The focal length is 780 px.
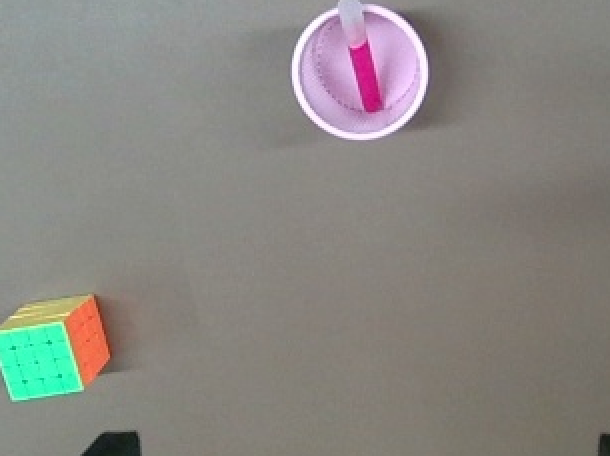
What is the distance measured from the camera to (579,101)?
23.00 inches

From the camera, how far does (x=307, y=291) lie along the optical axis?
65.9 centimetres

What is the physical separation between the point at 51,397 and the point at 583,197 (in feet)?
1.597

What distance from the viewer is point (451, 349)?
65.7cm

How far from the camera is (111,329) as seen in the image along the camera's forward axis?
692 millimetres

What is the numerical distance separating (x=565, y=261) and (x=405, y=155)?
0.526ft

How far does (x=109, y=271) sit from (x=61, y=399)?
0.129 metres

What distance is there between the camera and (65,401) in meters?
0.717

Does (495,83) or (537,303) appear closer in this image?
(495,83)

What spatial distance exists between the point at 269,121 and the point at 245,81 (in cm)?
3.6

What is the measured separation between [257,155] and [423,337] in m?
0.206

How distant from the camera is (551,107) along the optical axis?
1.931 ft

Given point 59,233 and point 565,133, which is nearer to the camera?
point 565,133

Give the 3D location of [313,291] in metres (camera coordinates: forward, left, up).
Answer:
(0.659, -0.008, -0.052)

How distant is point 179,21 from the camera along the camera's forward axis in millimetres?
609

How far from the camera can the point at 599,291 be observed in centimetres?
62.6

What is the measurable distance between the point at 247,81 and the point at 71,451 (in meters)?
0.369

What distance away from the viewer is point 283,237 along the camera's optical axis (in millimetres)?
648

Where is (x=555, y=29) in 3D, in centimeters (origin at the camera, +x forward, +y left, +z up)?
(57.1, -19.2, 15.4)

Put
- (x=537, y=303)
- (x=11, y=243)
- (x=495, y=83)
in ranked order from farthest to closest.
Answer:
(x=11, y=243)
(x=537, y=303)
(x=495, y=83)

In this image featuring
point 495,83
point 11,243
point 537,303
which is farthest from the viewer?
point 11,243

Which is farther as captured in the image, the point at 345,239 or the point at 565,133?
the point at 345,239

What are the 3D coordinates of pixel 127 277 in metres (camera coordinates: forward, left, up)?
(0.676, 0.145, -0.040)
